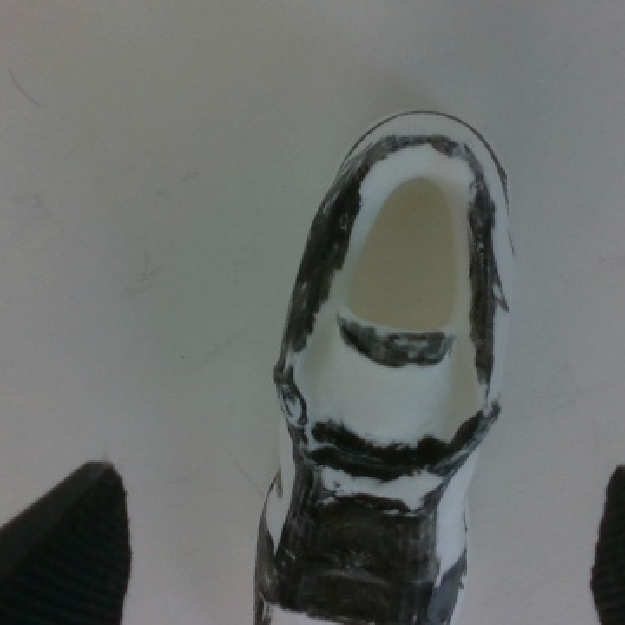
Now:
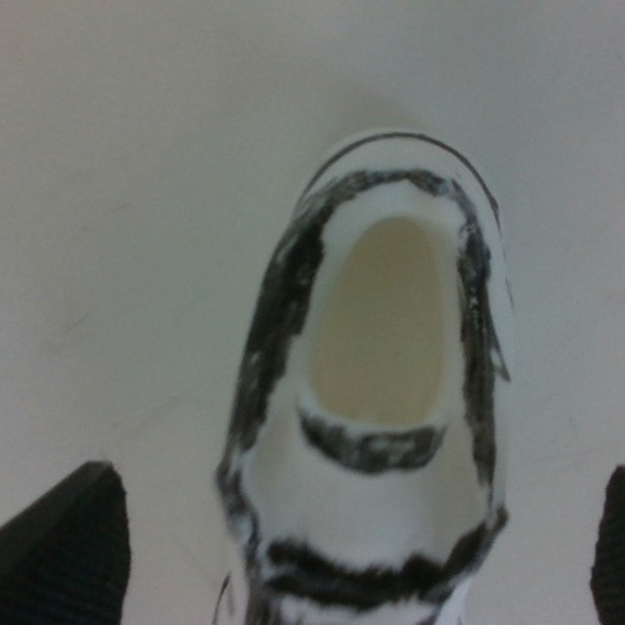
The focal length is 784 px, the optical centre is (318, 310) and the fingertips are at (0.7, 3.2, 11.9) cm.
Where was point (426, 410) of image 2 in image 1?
[439, 325]
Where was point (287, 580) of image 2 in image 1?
[327, 452]
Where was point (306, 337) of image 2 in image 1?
[345, 272]
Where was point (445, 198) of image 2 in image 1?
[458, 159]
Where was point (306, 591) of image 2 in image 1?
[341, 463]
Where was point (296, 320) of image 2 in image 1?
[337, 257]
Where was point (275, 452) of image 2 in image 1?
[322, 360]
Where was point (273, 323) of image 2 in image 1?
[319, 259]
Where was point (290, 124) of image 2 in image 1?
[332, 106]
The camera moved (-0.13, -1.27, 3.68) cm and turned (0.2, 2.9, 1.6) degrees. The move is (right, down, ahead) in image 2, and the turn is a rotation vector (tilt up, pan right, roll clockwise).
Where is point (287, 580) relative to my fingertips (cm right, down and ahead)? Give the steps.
Match in image 1: (327, 452)
Lens distortion: small
Without the rotation = (327, 452) rotated by (-0.2, -2.9, -1.6) degrees = (291, 455)
Shift in y = 455 − 580 = -125 px
Pixels from centre = 455 − 310 = 145 px
Depth = (focal length × move down − pixels from centre × move ahead) ÷ shift = (784 × (-1.27) − 145 × 3.68) ÷ (-125) = (-995.68 − 533.6) ÷ (-125) = -1529.28 ÷ (-125) = 12.2 cm
Right of the camera = (x − centre x) × depth ÷ focal length = (287 − 318) × 12.2 ÷ 784 = -0.5 cm
Down from the camera = (y − centre y) × depth ÷ focal length = (580 − 310) × 12.2 ÷ 784 = 4.2 cm
From the fingertips = (right, down, depth) − fingertips = (-0.5, 4.2, 12.2) − (0.7, 3.2, 11.9) = (-1.2, 1.0, 0.3) cm
Between the fingers? maybe
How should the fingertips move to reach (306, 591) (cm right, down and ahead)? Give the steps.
Match in image 1: (341, 463)
Lens distortion: small
Without the rotation = (341, 463) rotated by (-0.2, -2.9, -1.6) degrees = (306, 466)
Shift in y = 466 − 591 = -125 px
Pixels from centre = 466 − 310 = 156 px
Depth = (focal length × move down − pixels from centre × move ahead) ÷ shift = (784 × (-1.27) − 156 × 3.68) ÷ (-125) = (-995.68 − 574.08) ÷ (-125) = -1569.76 ÷ (-125) = 12.6 cm
Right of the camera = (x − centre x) × depth ÷ focal length = (306 − 318) × 12.6 ÷ 784 = -0.2 cm
Down from the camera = (y − centre y) × depth ÷ focal length = (591 − 310) × 12.6 ÷ 784 = 4.5 cm
From the fingertips = (right, down, depth) − fingertips = (-0.2, 4.5, 12.6) − (0.7, 3.2, 11.9) = (-0.9, 1.3, 0.7) cm
Between the fingers? maybe
